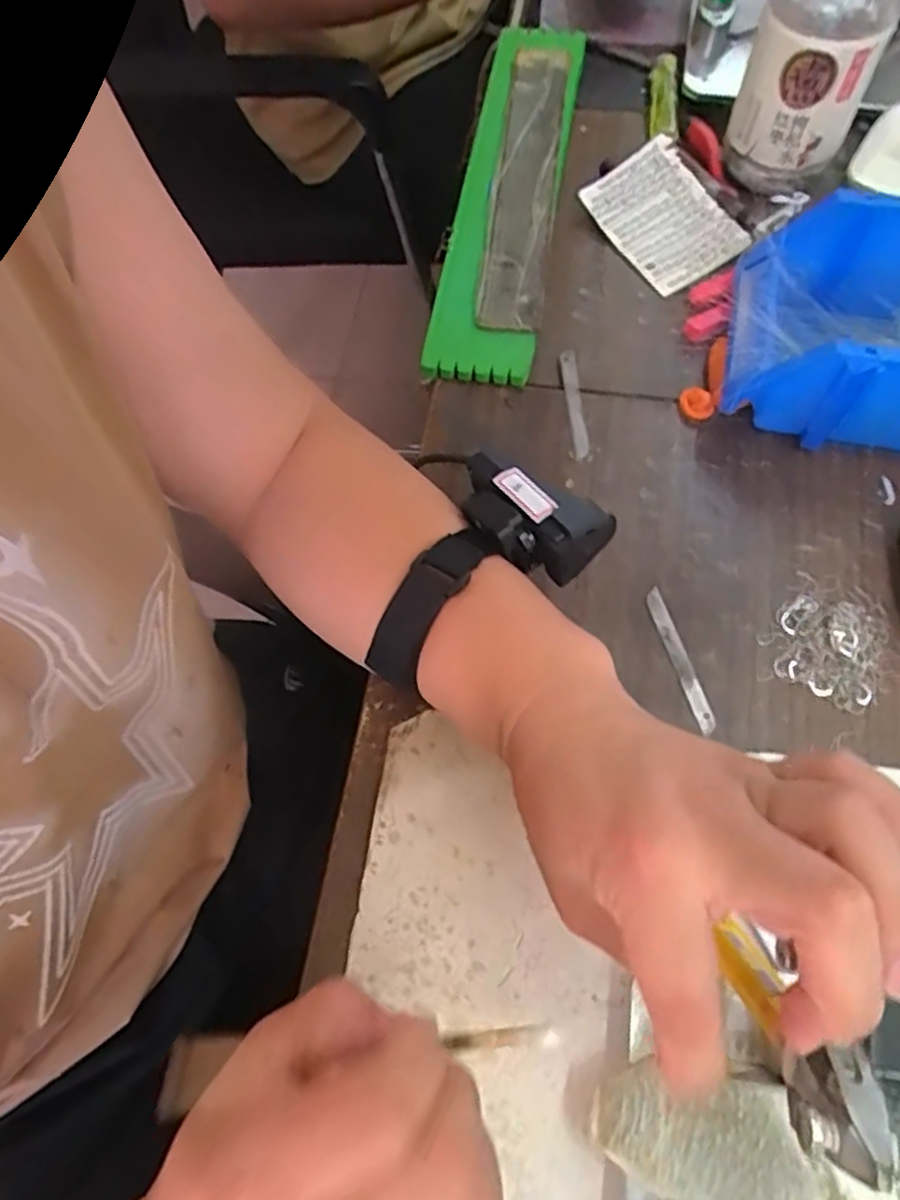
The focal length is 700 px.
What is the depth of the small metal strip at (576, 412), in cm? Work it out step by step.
Opposite edges: (565, 350), (582, 461)
Physical size ≈ 7.0 cm
Size in the image = √((582 - 565)² + (461 - 350)²) = 112 px
Depth = focal length · physical size / size in the image = 700 · 7.0 / 112 = 43.8 cm
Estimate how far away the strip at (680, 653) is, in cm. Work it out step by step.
Opposite edges: (650, 591), (711, 734)
Physical size ≈ 8.3 cm
Size in the image = √((711 - 650)² + (734 - 591)²) = 155 px
Depth = focal length · physical size / size in the image = 700 · 8.3 / 155 = 37.5 cm
